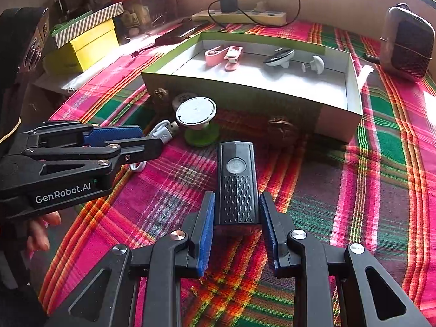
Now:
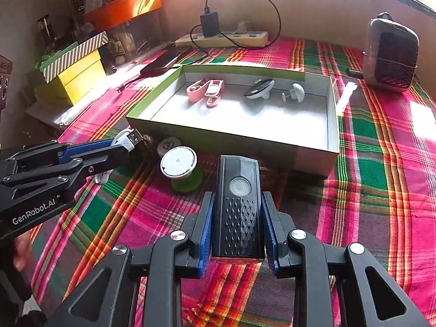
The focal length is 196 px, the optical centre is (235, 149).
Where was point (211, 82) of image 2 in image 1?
[231, 48]
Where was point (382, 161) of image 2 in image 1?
[399, 137]
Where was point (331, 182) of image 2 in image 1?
[353, 147]
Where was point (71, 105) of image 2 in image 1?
[81, 72]
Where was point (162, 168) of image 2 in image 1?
[178, 116]
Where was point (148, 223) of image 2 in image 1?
[155, 178]
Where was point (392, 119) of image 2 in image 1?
[407, 103]
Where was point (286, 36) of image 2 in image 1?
[303, 20]
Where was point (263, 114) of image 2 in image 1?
[283, 80]
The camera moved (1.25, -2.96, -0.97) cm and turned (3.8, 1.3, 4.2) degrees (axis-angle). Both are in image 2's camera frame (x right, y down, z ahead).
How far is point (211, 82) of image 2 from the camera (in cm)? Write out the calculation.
Match in image 1: (231, 48)
Lens distortion: too large to triangulate
Depth by eye ≈ 27.3 cm
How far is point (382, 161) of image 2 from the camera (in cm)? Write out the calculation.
Match in image 1: (399, 137)
Lens distortion: too large to triangulate
Depth by eye ≈ 17.6 cm
